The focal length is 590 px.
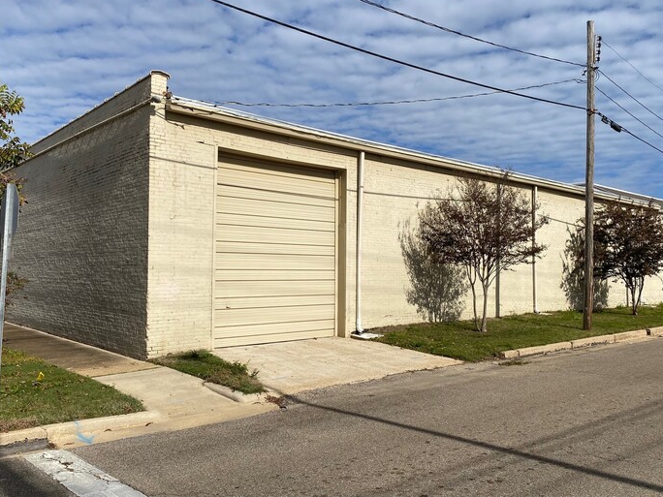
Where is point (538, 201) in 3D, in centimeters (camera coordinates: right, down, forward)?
(703, -158, 2020)

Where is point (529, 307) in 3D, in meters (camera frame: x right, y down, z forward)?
(6.55, 1.95, 19.69)

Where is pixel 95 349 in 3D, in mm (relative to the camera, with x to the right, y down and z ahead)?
(-4876, 2081, 12296)

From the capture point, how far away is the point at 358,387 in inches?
366

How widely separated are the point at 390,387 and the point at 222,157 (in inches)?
236

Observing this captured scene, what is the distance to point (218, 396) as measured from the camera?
27.7 ft

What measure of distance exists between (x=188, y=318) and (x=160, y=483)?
6.58 m

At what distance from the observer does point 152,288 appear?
1092cm

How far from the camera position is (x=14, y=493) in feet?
15.7

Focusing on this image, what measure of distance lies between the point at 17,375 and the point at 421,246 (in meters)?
10.3

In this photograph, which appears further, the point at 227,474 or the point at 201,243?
the point at 201,243

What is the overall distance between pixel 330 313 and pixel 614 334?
7687mm

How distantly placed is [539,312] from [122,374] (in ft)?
48.0

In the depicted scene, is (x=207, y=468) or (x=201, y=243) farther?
(x=201, y=243)

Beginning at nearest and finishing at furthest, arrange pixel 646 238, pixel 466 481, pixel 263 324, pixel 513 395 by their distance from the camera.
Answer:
pixel 466 481, pixel 513 395, pixel 263 324, pixel 646 238

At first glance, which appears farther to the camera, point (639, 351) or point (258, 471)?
point (639, 351)

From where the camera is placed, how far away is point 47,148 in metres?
15.5

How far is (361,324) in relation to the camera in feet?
47.0

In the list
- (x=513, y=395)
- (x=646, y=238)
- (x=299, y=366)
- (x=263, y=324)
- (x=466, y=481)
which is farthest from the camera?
(x=646, y=238)

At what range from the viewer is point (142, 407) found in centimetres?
750

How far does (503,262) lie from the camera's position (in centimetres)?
1593

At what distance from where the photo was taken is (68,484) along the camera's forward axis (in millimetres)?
4983

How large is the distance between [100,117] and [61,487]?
9964mm
